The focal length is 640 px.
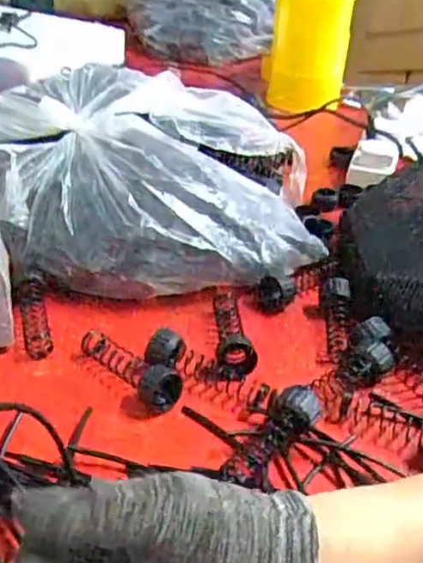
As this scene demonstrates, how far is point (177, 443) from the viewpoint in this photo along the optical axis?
0.446 m

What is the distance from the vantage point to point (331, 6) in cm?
103.8

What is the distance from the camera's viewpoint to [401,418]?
47.9 cm

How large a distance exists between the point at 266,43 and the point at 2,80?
18.91 inches

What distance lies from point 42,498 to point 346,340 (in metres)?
0.360

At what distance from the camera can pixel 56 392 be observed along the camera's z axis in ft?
1.590

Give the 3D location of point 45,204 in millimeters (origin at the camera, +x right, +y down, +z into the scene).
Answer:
(-149, -68, 575)

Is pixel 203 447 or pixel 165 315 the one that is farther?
pixel 165 315

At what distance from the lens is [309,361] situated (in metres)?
0.532

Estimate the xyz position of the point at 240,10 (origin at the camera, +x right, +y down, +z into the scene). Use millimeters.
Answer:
(53, -502, 1239)

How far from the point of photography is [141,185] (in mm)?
563

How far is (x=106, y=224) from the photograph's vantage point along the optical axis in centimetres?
55.7

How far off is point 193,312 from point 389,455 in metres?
0.220

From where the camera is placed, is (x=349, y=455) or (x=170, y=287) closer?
(x=349, y=455)

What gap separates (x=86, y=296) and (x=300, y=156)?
35.9 cm

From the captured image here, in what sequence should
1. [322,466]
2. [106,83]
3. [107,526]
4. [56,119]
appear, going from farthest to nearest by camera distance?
[106,83] > [56,119] > [322,466] > [107,526]

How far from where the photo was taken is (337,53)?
45.03 inches

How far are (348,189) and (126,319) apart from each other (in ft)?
1.138

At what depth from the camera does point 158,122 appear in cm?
68.9

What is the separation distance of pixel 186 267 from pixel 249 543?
348 mm

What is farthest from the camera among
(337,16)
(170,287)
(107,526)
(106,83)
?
(337,16)

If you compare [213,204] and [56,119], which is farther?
[56,119]

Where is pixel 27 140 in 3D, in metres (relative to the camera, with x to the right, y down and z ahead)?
(-0.177, -0.135, 0.623)
